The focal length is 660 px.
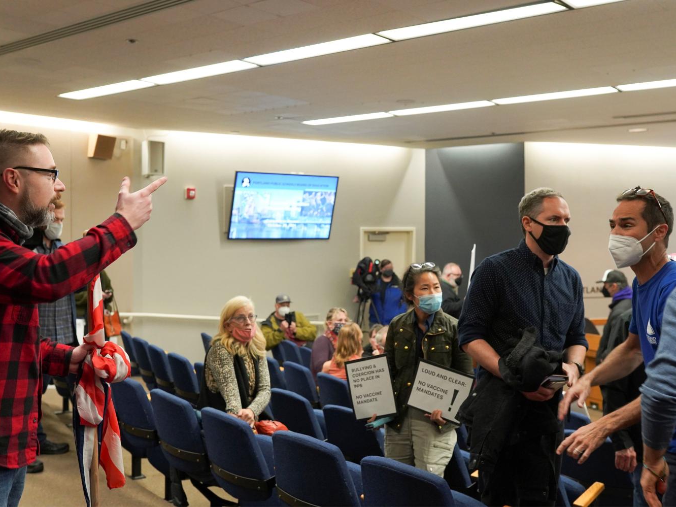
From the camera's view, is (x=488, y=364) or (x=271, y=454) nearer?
(x=488, y=364)

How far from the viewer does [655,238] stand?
2.67 metres

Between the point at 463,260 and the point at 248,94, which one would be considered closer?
the point at 248,94

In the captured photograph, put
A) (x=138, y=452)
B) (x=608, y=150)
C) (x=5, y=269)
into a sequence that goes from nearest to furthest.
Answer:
(x=5, y=269) < (x=138, y=452) < (x=608, y=150)

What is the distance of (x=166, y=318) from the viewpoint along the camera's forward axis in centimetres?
1012

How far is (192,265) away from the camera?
408 inches

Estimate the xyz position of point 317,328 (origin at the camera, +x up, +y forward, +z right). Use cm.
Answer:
(-130, 1161, -36)

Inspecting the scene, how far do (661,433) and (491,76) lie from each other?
4.88 meters

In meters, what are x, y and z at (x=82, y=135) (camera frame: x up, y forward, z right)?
(1.68, 9.42, -3.64)

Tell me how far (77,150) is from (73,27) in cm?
505

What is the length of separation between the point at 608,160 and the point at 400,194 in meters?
3.73

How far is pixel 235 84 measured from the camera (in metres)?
6.66

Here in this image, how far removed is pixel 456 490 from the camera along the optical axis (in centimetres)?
383

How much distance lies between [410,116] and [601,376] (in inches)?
250

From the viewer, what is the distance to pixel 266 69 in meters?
6.00

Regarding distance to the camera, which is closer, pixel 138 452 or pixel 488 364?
pixel 488 364

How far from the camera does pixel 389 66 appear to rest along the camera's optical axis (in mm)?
5901

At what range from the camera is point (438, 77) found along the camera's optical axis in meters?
6.34

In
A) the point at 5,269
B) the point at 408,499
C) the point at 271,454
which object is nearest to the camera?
the point at 5,269

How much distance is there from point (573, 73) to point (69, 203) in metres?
6.76

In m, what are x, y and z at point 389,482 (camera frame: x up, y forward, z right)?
(-0.90, 2.62, 0.20)

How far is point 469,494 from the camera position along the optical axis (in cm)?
374

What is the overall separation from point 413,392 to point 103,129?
761 cm
